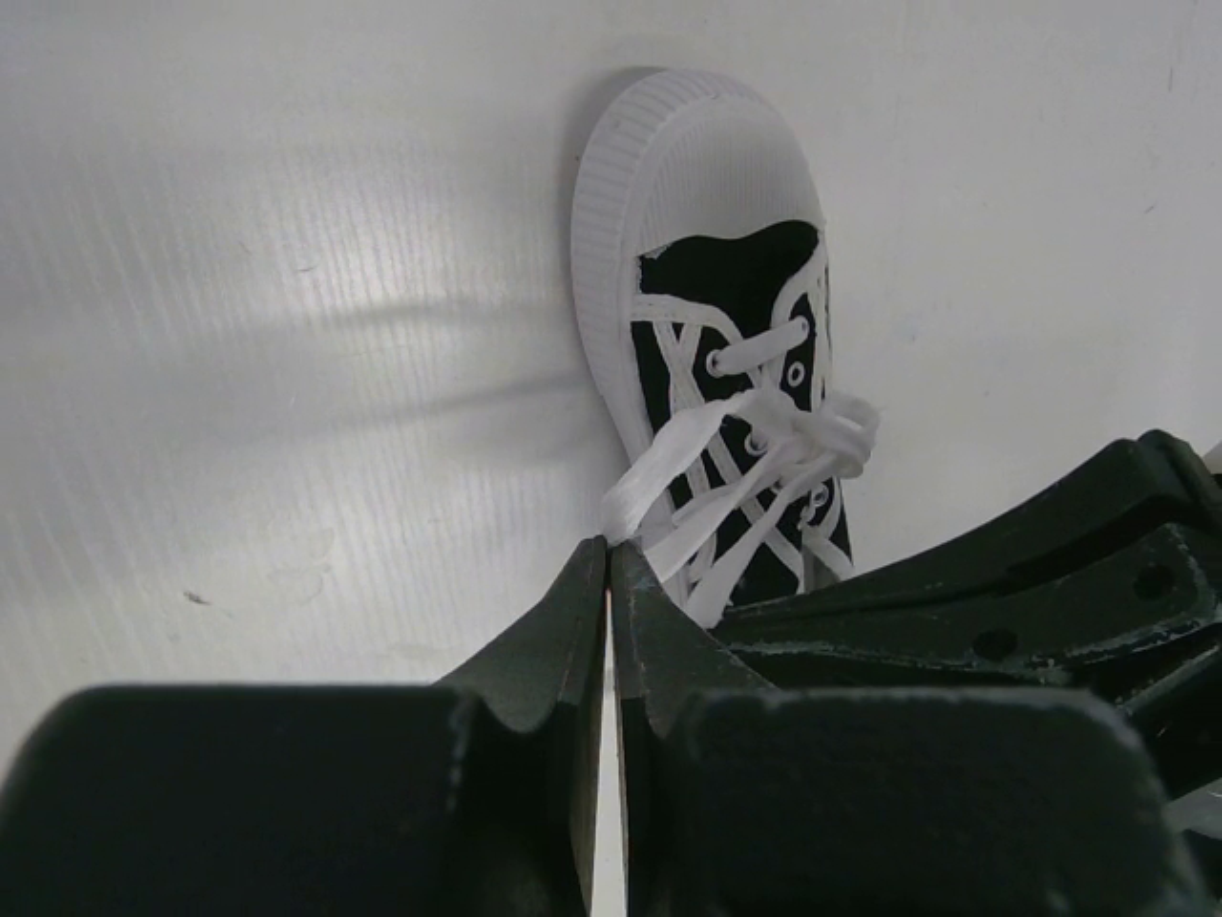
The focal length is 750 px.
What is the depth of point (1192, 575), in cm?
14.6
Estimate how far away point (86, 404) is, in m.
0.20
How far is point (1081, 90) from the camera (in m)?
0.37
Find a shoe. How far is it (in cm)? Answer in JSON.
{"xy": [697, 218], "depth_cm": 23.3}
